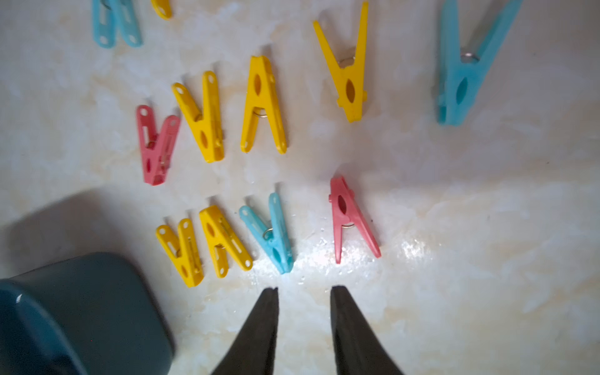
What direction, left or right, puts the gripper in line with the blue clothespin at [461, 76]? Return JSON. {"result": "right"}
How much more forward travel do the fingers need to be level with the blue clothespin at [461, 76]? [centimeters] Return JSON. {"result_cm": 5.4}
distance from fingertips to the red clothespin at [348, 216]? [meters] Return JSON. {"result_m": 0.058}
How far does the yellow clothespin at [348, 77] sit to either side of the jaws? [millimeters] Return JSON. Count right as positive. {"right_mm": 25}
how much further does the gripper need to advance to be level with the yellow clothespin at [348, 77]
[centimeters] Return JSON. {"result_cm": 6.6}
